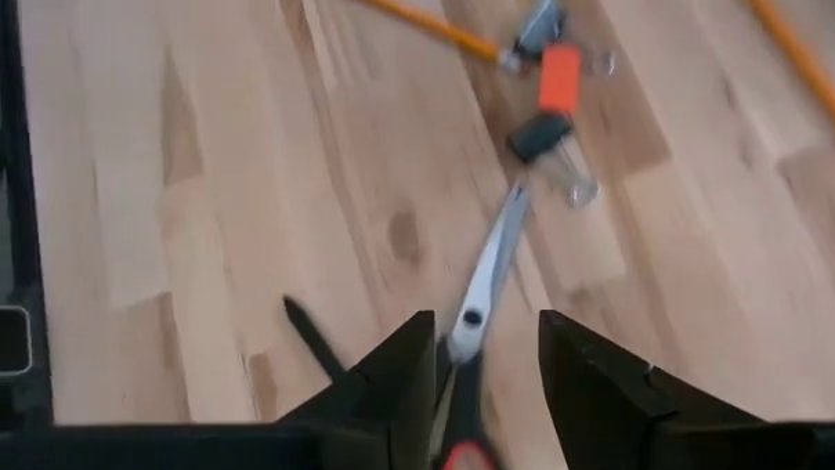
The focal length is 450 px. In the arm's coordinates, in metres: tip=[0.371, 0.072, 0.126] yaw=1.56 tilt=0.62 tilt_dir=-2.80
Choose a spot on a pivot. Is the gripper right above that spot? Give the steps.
Pivot: pixel (467, 321)
Spot straight below the gripper: (533, 337)
Error right in the image ≈ -0.034 m
Error up in the image ≈ 0.009 m
Image right, in the arm's axes = (cos(yaw), sin(yaw)) = (cos(1.56), sin(1.56)) = (0.011, 1.000)
Image up, in the arm's axes = (-sin(yaw), cos(yaw)) = (-1.000, 0.011)
Move = error right · image right + error up · image up = -0.034 · (0.011, 1.000) + 0.009 · (-1.000, 0.011) = (-0.009, -0.034) m
Target = tip + move = (0.371, 0.072) + (-0.009, -0.034) = (0.362, 0.038) m
Length of the move = √((-0.009)² + (-0.034)²) = 0.035 m
Lined up (within 0.02 m)? 0.035 ≥ 0.02, so no
